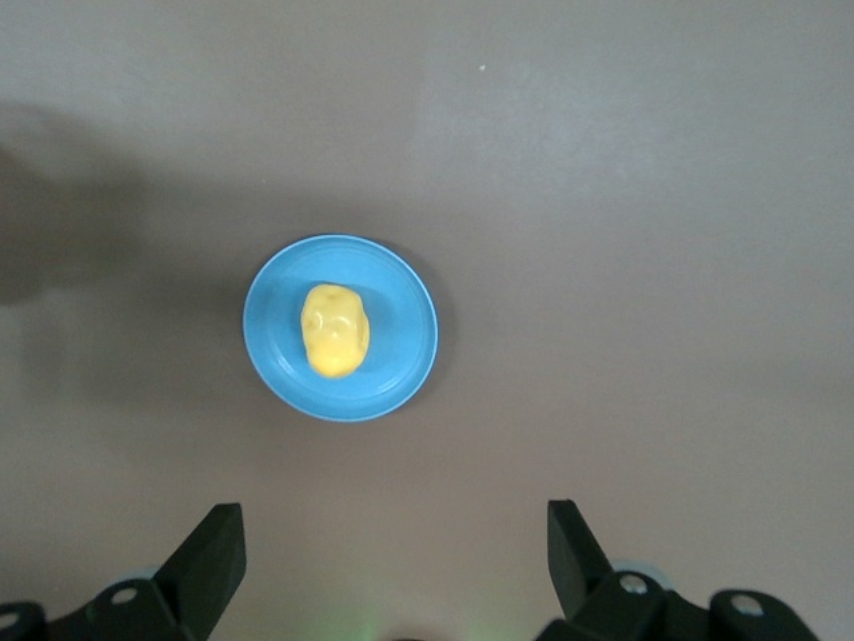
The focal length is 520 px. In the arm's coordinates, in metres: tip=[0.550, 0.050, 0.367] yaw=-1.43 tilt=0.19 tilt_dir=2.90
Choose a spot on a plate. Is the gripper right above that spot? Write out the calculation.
Plate: at (392, 373)
Where the gripper would land: (441, 275)
Error right in the picture ≈ -0.051 m
Error up in the picture ≈ -0.104 m
Picture right, in the arm's axes = (cos(yaw), sin(yaw)) = (cos(-1.43), sin(-1.43)) = (0.140, -0.990)
Picture up, in the arm's axes = (-sin(yaw), cos(yaw)) = (0.990, 0.140)
Move = error right · picture right + error up · picture up = -0.051 · (0.140, -0.990) + (-0.104) · (0.990, 0.140) = (-0.110, 0.036) m
Target = tip + move = (0.550, 0.050) + (-0.110, 0.036) = (0.440, 0.086) m
Length of the move = √((-0.110)² + 0.036²) = 0.116 m
Lined up (within 0.02 m)? 0.116 ≥ 0.02, so no
